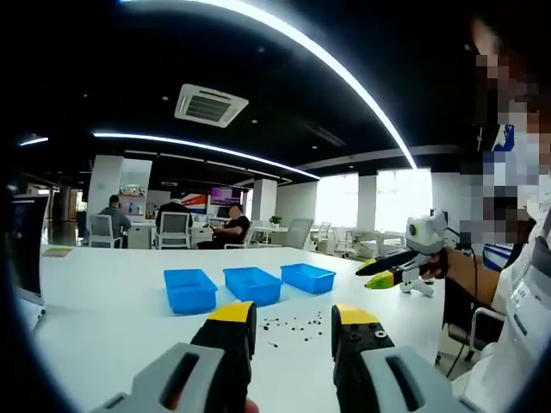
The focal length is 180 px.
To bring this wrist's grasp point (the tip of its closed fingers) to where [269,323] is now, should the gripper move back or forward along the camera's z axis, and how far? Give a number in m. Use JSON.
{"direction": "forward", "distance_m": 0.215}

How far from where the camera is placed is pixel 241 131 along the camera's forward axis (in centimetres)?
294.4

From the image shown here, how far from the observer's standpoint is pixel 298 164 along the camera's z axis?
189.01 inches

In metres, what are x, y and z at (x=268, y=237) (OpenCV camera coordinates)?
(-0.496, 0.343, 4.182)

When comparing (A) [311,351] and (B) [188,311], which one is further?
(B) [188,311]

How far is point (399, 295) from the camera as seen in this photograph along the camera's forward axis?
0.486 meters

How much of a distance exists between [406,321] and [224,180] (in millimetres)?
5324

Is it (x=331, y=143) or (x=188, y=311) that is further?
(x=331, y=143)

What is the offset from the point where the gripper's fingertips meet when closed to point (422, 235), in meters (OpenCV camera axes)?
(0.239, -0.029, 0.138)

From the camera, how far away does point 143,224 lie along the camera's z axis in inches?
87.70

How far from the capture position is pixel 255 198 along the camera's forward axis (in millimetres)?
5168

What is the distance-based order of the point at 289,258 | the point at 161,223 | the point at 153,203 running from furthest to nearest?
the point at 153,203, the point at 161,223, the point at 289,258

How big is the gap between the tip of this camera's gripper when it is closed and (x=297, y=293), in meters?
0.430

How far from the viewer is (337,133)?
2.968m

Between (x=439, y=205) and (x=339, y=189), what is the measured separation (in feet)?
9.009

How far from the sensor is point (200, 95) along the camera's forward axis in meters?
1.643

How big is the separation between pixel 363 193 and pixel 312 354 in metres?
4.711

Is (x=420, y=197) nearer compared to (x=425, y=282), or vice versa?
(x=425, y=282)

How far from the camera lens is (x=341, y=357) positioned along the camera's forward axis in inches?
2.44

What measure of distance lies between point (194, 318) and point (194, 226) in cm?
285.8

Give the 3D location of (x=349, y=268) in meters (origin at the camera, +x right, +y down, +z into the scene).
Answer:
(0.298, 0.230, 0.861)

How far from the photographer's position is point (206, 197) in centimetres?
500.6

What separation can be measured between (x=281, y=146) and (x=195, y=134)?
71.19 inches

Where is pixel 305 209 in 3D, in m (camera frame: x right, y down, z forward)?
(0.440, -0.383, 5.154)

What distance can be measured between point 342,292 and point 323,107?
256.3cm

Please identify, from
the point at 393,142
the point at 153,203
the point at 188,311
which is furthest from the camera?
the point at 153,203

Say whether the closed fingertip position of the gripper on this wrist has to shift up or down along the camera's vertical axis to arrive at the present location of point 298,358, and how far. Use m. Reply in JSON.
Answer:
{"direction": "down", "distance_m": 0.166}
